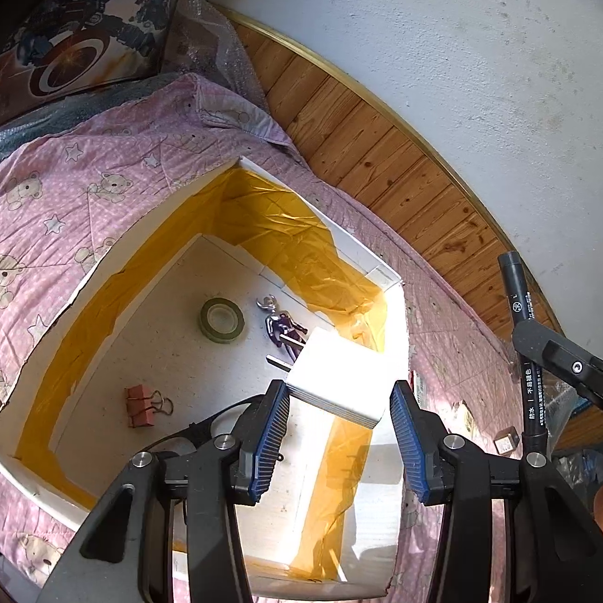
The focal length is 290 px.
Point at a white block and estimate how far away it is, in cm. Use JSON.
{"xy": [339, 383], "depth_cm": 11.3}
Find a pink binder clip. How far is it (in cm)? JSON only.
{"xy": [143, 407], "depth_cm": 17.4}
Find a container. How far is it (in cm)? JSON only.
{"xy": [120, 257], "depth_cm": 13.8}
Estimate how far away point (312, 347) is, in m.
0.121
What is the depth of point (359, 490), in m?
0.185
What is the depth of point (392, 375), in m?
0.117
